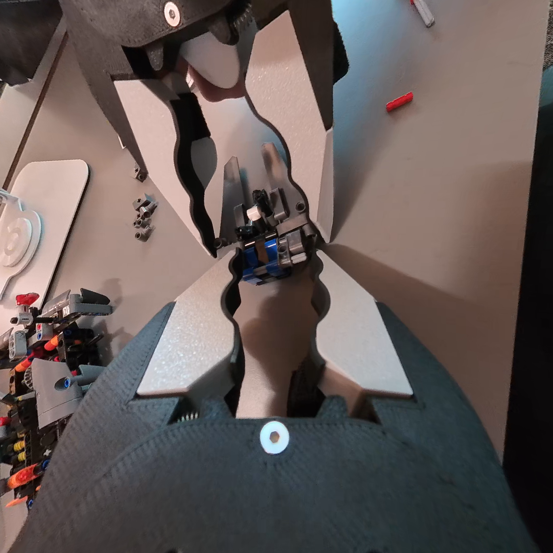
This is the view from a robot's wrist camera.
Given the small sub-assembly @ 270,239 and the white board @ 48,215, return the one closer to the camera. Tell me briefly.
The small sub-assembly is closest.

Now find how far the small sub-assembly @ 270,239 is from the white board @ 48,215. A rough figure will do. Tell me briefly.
About 12 inches, straight-line.

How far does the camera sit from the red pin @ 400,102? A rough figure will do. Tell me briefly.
It's about 6 inches away.

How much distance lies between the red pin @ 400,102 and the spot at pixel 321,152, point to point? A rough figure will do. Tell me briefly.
It comes to 4 inches.

